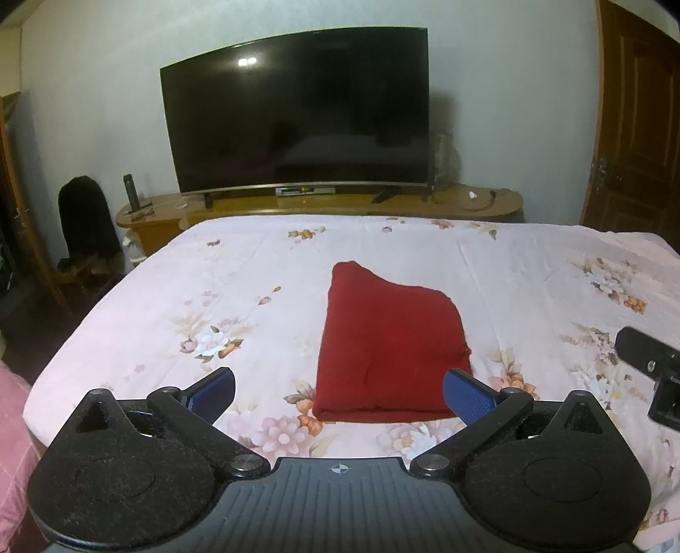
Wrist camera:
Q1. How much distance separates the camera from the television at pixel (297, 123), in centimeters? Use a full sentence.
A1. The television at pixel (297, 123) lies at roughly 115.6 cm from the camera.

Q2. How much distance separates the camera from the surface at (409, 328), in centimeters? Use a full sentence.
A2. The surface at (409, 328) lies at roughly 44.7 cm from the camera.

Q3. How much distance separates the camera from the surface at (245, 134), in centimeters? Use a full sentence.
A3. The surface at (245, 134) lies at roughly 120.4 cm from the camera.

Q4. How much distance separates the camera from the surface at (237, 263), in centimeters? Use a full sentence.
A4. The surface at (237, 263) lies at roughly 70.5 cm from the camera.

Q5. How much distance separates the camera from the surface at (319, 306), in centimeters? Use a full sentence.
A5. The surface at (319, 306) lies at roughly 57.2 cm from the camera.

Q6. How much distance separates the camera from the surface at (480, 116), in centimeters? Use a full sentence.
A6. The surface at (480, 116) lies at roughly 121.6 cm from the camera.

